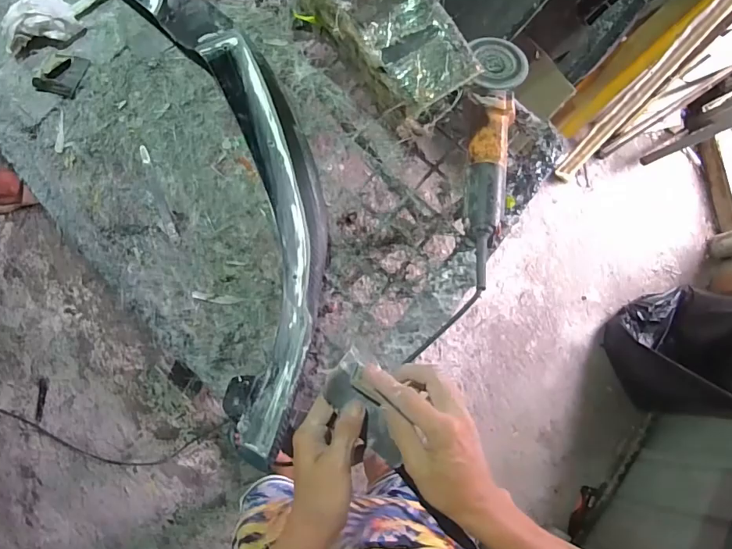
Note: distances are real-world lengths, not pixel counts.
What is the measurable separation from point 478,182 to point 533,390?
1187 millimetres

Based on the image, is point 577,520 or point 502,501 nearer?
point 502,501

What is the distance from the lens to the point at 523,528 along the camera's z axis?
1.146ft

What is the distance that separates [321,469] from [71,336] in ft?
3.91

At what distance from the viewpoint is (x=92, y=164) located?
0.56 meters

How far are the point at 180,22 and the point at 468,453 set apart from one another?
67.3cm

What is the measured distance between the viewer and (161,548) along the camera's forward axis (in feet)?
3.90

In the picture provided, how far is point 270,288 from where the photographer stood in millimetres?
576

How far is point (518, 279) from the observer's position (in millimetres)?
1619

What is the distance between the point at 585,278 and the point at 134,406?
64.70 inches

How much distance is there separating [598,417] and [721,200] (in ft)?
4.35

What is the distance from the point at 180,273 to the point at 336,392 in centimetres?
27.4

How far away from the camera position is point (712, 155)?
1.96 metres

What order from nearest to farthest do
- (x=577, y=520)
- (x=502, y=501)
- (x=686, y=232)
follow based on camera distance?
(x=502, y=501) → (x=577, y=520) → (x=686, y=232)

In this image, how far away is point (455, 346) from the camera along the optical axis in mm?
1520

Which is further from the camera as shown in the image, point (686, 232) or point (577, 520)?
point (686, 232)

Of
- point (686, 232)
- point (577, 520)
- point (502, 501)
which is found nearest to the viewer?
point (502, 501)

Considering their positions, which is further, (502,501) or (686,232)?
(686,232)

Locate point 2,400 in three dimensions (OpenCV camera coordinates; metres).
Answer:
(-1.117, 0.387, 1.112)

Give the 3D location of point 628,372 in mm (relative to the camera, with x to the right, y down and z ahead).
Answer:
(1026, 392, 1650)

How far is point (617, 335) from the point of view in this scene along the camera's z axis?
5.427ft

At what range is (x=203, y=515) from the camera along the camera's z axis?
123.9 cm

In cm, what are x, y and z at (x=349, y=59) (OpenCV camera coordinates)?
(-2.5, -29.4, 61.1)
